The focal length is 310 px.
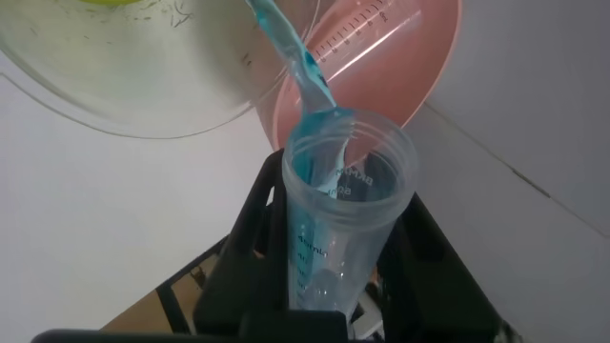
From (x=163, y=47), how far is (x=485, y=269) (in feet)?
1.61

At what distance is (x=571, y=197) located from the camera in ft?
0.98

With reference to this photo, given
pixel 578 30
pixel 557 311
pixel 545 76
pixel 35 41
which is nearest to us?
pixel 35 41

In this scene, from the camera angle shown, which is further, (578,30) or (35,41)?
(578,30)

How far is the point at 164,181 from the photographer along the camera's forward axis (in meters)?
0.25

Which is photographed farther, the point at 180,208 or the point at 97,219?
the point at 180,208

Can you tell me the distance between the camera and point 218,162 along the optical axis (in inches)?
10.88

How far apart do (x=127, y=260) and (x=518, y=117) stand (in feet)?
1.30

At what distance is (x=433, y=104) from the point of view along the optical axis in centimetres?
38.6

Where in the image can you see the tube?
(348, 219)

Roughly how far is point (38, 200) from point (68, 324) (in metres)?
0.18

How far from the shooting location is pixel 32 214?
0.671 feet

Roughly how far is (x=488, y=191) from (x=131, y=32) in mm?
411

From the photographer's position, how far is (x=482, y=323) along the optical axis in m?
0.06

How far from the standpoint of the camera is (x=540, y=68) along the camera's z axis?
242mm

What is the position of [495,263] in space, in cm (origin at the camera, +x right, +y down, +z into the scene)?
(27.2, 12.5, 43.4)

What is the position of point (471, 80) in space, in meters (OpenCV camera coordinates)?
(0.171, -0.096, 0.311)

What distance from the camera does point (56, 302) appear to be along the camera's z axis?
27.7 centimetres
